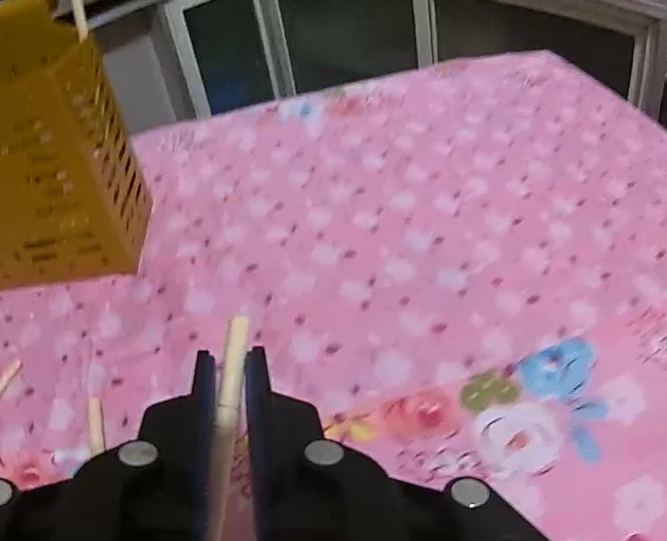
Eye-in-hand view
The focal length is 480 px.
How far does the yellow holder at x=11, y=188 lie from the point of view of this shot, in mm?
209mm from the camera.
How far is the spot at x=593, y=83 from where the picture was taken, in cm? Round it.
That's 39cm.
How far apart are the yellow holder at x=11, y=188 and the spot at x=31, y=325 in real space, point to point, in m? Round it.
0.08m or so.
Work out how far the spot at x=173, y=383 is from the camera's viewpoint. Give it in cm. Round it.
Maybe 21cm.
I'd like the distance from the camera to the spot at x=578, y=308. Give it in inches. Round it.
I'd estimate 9in.
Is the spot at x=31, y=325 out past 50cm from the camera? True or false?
false
